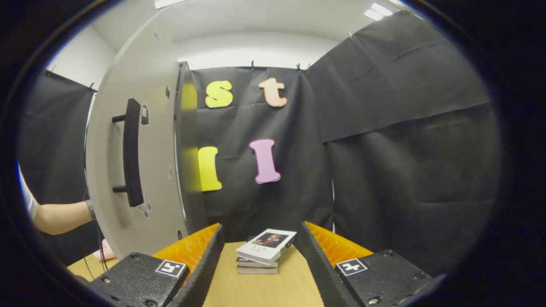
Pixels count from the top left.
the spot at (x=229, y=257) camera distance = 66 centimetres.
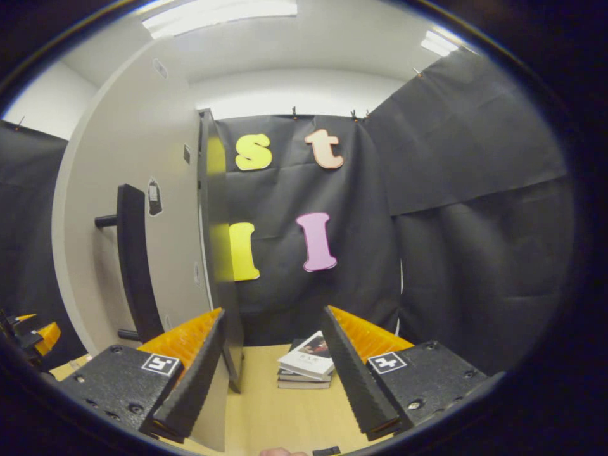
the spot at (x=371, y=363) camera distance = 7 centimetres.
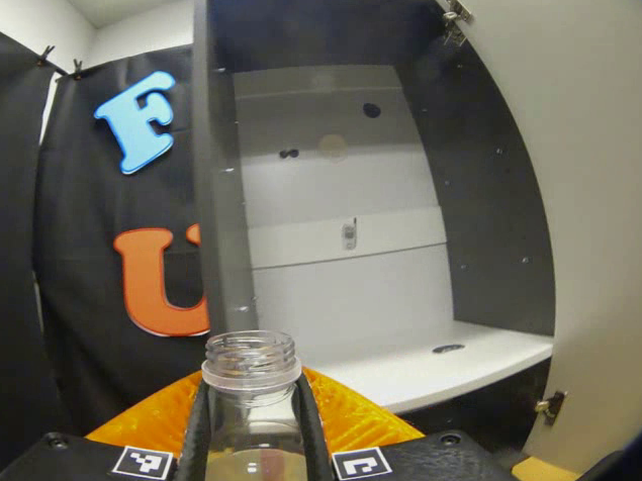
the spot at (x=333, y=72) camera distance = 56 centimetres.
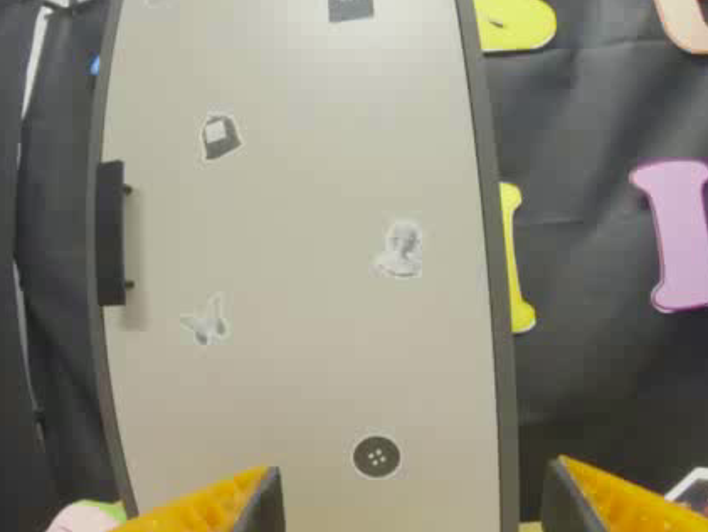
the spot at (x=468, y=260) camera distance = 43 centimetres.
